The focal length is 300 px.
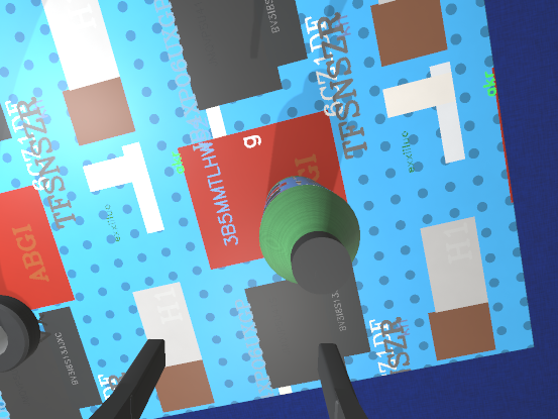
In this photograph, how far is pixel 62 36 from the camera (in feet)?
0.997

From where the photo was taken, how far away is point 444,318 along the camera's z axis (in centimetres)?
36.2

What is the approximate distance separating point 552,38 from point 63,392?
159.7 cm

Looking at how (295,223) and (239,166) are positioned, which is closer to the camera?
(295,223)

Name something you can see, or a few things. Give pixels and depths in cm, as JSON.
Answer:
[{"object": "bottle", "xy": [314, 249], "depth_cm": 15.3}]

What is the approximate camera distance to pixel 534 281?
1.204 meters

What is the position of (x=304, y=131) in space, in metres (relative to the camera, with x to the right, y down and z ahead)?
(0.026, -0.084, 0.324)

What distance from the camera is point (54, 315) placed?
0.357 meters

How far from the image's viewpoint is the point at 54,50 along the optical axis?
1.005 ft

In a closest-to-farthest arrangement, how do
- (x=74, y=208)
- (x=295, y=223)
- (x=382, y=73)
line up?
1. (x=295, y=223)
2. (x=382, y=73)
3. (x=74, y=208)

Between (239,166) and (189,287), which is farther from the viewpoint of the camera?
(189,287)

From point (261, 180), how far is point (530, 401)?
1.604 metres

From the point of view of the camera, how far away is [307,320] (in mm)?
361

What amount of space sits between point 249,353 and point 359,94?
0.321 metres

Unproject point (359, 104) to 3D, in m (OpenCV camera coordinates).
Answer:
(0.084, -0.111, 0.320)

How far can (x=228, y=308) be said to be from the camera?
1.174 feet

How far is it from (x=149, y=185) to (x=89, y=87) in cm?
12.3

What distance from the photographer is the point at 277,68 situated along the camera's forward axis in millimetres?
313
